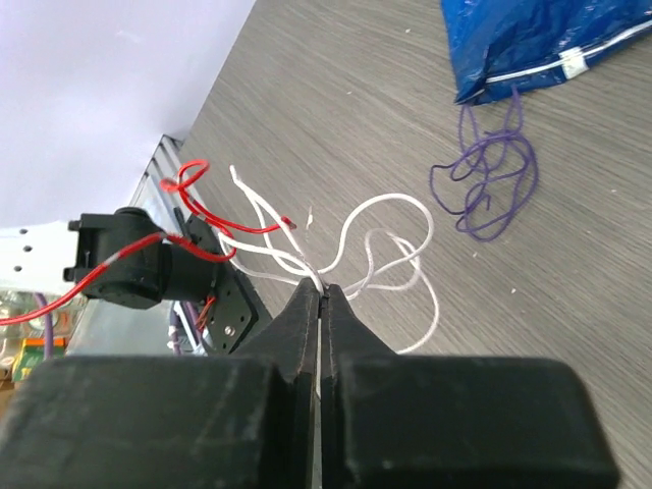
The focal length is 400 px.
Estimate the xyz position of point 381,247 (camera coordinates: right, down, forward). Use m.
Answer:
(0.043, 0.002, 0.321)

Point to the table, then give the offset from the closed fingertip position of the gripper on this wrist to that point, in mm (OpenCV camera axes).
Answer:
[358, 103], offset (31, -149, 220)

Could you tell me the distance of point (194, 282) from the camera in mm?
432

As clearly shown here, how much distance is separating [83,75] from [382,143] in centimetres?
46.4

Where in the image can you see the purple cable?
(491, 188)

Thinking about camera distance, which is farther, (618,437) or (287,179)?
(287,179)

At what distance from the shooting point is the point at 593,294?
218 millimetres

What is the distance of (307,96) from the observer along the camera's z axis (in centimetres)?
42.3

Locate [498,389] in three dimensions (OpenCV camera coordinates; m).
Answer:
(0.014, 0.012, 0.033)

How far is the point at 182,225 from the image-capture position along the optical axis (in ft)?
1.769

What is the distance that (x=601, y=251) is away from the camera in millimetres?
219

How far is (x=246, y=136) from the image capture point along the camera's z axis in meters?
0.491

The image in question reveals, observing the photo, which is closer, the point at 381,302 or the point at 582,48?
the point at 582,48

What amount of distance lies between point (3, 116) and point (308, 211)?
463 millimetres

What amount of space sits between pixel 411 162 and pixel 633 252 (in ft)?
0.525

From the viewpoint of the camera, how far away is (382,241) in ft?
1.056

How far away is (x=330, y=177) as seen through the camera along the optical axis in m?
0.376

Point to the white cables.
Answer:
(392, 239)

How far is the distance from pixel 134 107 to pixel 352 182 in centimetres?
43.5

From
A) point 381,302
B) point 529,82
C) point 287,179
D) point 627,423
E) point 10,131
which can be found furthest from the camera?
point 10,131
